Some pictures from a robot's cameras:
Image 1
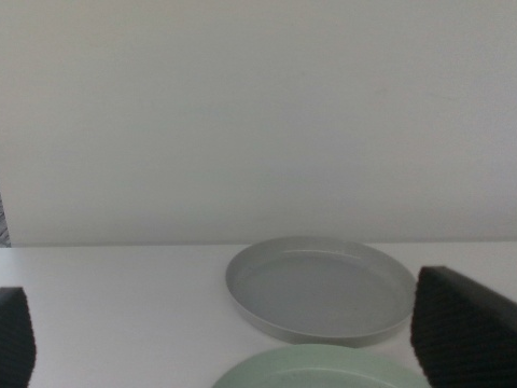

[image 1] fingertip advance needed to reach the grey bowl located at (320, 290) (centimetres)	33
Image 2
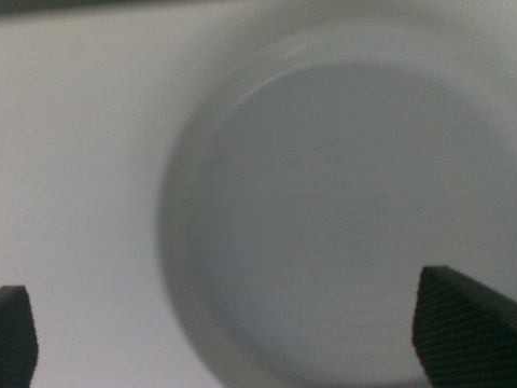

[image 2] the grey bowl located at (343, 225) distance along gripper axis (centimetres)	10
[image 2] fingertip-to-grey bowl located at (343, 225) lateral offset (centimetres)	right 6
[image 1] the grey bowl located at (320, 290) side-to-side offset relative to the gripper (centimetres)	right 12
